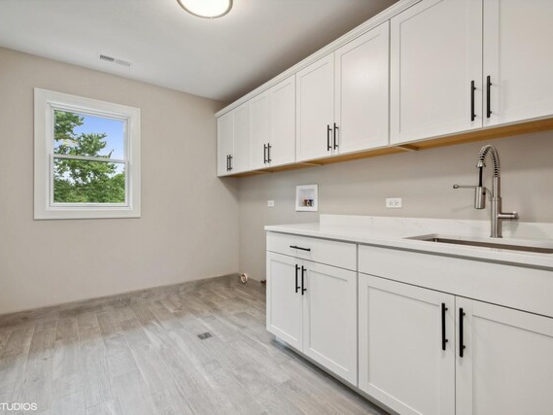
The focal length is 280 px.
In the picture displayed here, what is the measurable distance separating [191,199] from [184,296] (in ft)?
4.17

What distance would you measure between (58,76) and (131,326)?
2.67 m

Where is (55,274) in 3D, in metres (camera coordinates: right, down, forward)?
(-2.30, 0.70, 2.82)

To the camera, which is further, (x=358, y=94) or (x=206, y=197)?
(x=206, y=197)

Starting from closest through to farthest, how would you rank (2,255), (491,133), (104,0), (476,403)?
(476,403) < (491,133) < (104,0) < (2,255)

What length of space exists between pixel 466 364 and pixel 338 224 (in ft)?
4.81

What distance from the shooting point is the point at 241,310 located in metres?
3.02

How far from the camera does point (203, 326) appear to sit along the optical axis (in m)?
2.64

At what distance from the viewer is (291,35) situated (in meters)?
2.45

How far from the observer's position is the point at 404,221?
2.12 m

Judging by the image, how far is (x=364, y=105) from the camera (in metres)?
2.03

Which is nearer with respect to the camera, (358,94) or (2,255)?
(358,94)

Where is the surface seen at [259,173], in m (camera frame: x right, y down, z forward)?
(-0.23, -0.44, 3.60)

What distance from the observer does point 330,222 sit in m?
2.69

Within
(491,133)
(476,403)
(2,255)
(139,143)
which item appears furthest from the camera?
(139,143)

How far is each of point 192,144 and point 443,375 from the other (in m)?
3.51

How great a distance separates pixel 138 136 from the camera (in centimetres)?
330

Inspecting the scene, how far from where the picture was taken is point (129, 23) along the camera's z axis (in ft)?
7.35

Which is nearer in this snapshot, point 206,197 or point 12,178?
point 12,178

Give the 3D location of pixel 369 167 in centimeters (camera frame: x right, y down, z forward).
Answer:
(80, -34, 242)

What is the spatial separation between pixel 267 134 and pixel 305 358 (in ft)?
6.96

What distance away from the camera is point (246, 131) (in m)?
3.31

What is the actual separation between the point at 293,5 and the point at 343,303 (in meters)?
2.15
